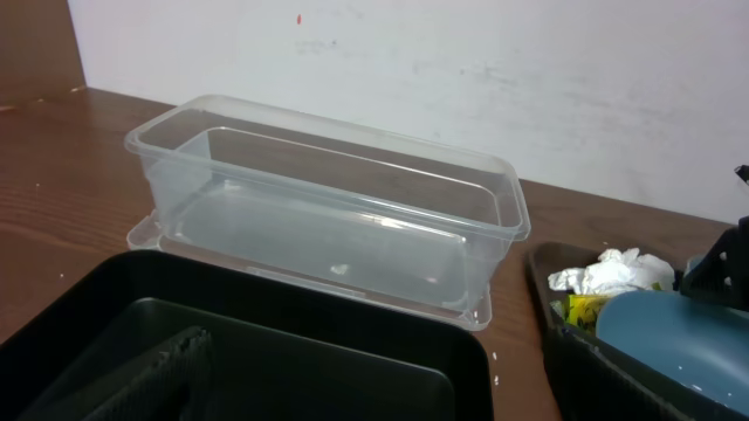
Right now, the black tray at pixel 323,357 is 19.9 cm from the gripper tips.
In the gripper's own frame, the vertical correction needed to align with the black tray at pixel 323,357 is 14.5 cm down.
